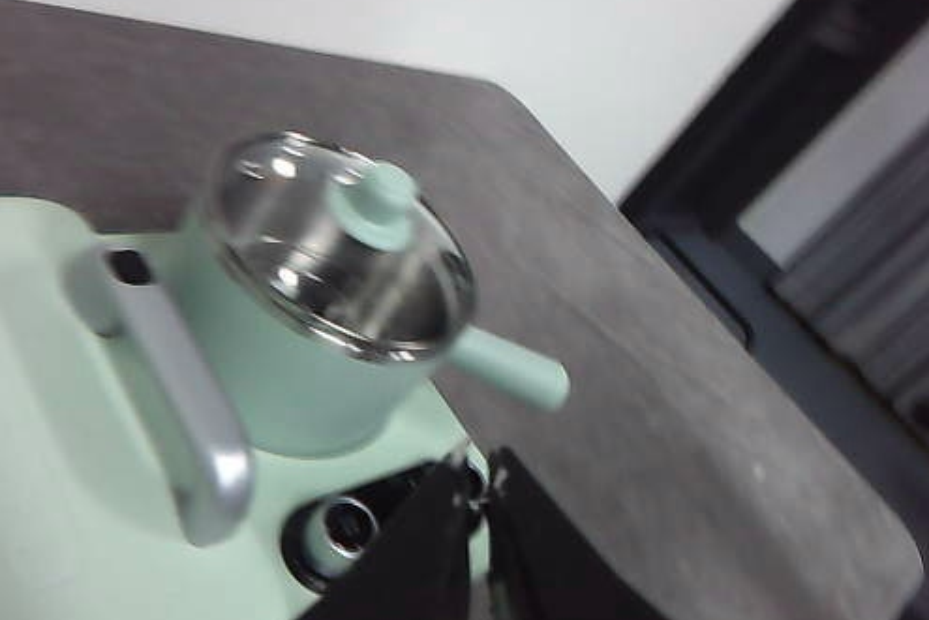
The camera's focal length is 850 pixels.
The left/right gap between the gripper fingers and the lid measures 8 cm to the left.
